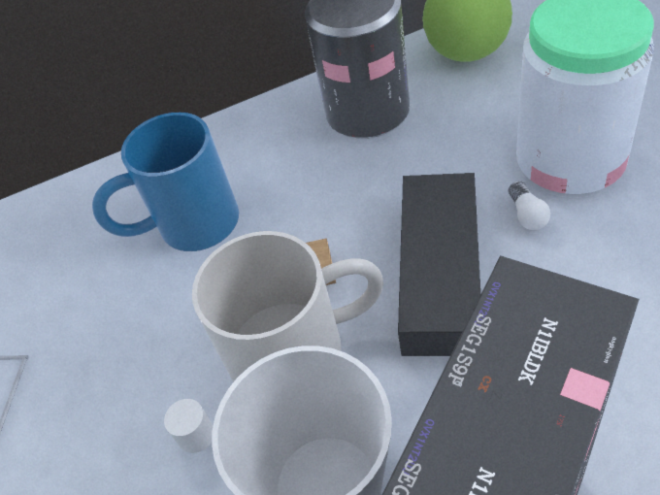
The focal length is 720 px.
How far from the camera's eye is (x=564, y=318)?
0.883 feet

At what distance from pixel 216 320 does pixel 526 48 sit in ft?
0.90

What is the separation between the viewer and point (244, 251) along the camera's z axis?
46.4 cm

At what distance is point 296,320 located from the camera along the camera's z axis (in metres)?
0.41

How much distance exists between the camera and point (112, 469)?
461 mm

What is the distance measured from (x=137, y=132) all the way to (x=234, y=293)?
0.485 ft

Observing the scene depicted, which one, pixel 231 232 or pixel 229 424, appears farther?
pixel 231 232

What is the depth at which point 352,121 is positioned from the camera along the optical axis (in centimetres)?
59.6

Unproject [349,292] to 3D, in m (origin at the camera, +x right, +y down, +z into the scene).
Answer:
(0.014, 0.032, 0.517)

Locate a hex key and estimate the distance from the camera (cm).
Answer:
(11, 393), 50.4 cm

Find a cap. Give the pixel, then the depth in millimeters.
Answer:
(188,425), 442 millimeters

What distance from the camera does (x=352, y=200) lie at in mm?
572

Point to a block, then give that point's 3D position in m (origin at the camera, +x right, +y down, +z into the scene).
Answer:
(437, 262), at (0.072, 0.010, 0.485)

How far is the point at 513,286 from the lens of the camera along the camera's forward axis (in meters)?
0.28

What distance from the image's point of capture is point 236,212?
22.58 inches

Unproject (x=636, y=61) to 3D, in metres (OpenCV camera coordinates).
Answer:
(0.193, -0.117, 0.457)

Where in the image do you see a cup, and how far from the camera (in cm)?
[306, 440], 44.5 cm

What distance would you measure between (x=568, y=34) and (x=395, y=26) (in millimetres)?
135

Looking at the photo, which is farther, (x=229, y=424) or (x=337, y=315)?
(x=337, y=315)

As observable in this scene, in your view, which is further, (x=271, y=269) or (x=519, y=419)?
(x=271, y=269)

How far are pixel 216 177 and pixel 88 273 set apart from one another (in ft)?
0.43
